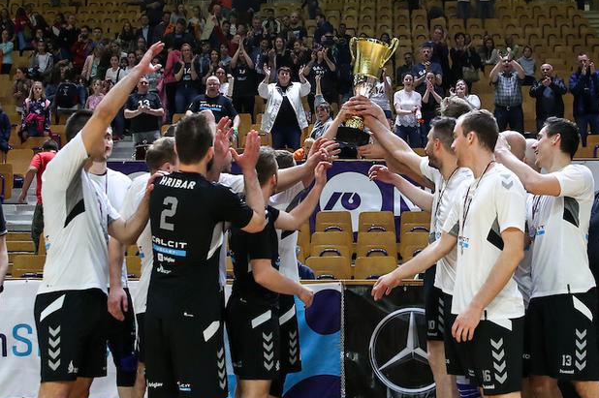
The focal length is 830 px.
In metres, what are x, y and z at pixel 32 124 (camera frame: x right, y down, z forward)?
(-4.43, -1.23, 14.21)

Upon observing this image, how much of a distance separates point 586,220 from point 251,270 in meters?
1.89

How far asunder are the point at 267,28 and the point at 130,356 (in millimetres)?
12247

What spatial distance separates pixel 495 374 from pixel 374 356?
9.90 feet

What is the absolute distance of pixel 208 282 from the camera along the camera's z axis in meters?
4.27

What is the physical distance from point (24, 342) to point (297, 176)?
342cm

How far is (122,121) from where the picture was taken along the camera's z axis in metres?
14.2

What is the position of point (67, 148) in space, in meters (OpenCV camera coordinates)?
(-1.16, -0.25, 4.28)

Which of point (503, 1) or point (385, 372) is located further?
point (503, 1)

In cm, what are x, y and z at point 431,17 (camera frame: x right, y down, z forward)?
(313, -428, 1963)

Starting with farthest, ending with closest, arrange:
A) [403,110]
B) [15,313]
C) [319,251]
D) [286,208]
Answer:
[403,110], [319,251], [15,313], [286,208]

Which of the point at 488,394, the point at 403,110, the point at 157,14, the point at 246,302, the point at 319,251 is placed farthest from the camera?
the point at 157,14

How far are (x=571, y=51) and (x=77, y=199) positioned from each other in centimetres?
1549

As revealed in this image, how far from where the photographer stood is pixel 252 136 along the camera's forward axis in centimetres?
435

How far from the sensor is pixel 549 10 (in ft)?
67.2

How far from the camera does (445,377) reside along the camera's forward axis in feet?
16.2

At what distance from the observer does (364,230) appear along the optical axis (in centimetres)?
972

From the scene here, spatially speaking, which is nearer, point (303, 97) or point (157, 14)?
point (303, 97)

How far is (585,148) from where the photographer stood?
12.1 meters

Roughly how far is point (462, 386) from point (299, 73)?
9424 millimetres

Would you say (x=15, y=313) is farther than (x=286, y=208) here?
Yes

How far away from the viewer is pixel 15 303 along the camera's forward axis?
733 centimetres

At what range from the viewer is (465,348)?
4.05 m
